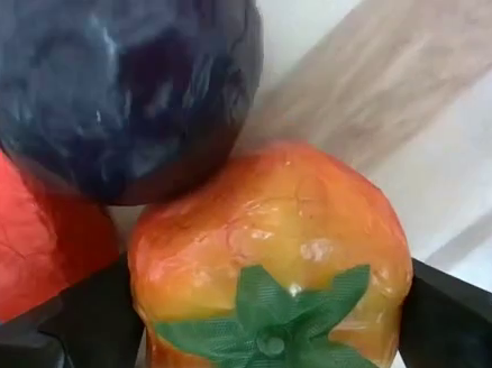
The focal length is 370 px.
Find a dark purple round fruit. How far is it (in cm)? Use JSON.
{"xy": [110, 91], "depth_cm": 5.9}
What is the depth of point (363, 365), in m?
0.075
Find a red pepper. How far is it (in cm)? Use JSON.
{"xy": [3, 224], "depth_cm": 9.8}
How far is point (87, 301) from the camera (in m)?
0.073
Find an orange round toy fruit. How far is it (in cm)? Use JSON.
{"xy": [273, 258], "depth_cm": 7.2}
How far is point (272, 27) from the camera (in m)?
0.113
